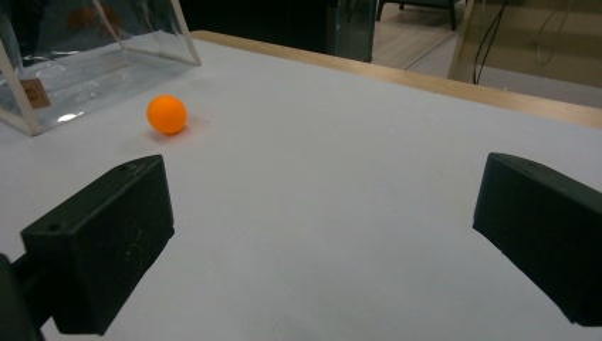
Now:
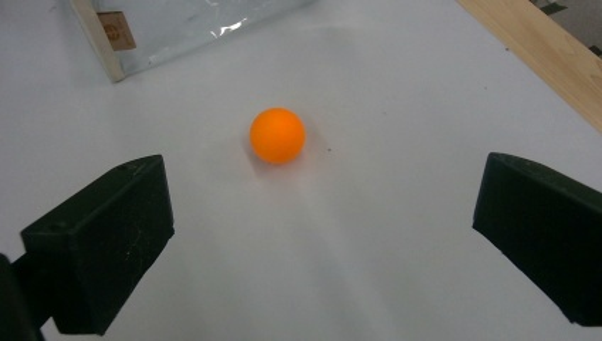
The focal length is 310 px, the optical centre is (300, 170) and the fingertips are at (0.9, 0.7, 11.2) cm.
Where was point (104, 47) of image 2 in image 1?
[24, 106]
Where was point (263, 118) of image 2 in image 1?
[153, 101]
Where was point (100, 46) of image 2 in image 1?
[21, 105]
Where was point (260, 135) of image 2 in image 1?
[153, 110]
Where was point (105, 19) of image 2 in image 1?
[26, 84]
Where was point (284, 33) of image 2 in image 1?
[164, 88]
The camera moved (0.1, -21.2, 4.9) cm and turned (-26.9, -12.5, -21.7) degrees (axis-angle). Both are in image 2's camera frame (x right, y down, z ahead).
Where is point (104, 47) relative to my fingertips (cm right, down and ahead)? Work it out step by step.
Match in image 1: (24, 106)
Lens distortion: small
With the camera's turn undone = (24, 106) rotated by (26.9, 12.5, 21.7) degrees = (139, -158)
Parallax in y = -158 - 47 = -205 px
Pixels from centre = -158 - 170 = -328 px
Depth = (focal length × move down - pixels from centre × move ahead) / parallax = (310 × (-21.2) - (-328) × 4.9) / (-205) = (-6572 - (-1607.2)) / (-205) = -4964.8 / (-205) = 24.2 cm
Right of the camera ≈ -15.5 cm
Down from the camera ≈ -9.7 cm
From the fingertips = (right, down, depth) - fingertips = (-15.5, -9.7, 24.2) - (0.9, 0.7, 11.2) = (-16.4, -10.4, 13.0) cm
Between the fingers? no
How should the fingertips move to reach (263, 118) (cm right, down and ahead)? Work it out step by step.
Match in image 1: (153, 101)
Lens distortion: small
With the camera's turn undone = (153, 101) rotated by (26.9, 12.5, 21.7) degrees = (272, -122)
Parallax in y = -122 - 118 = -240 px
Pixels from centre = -122 - 170 = -292 px
Depth = (focal length × move down - pixels from centre × move ahead) / parallax = (310 × (-21.2) - (-292) × 4.9) / (-240) = (-6572 - (-1430.8)) / (-240) = -5141.2 / (-240) = 21.4 cm
Right of the camera = (x - centre x) × depth / focal length = (263 - 300) × 21.4 / 310 = -2.6 cm
Down from the camera = (y - centre y) × depth / focal length = (118 - 170) × 21.4 / 310 = -3.6 cm
From the fingertips = (right, down, depth) - fingertips = (-2.6, -3.6, 21.4) - (0.9, 0.7, 11.2) = (-3.5, -4.3, 10.2) cm
Between the fingers? no
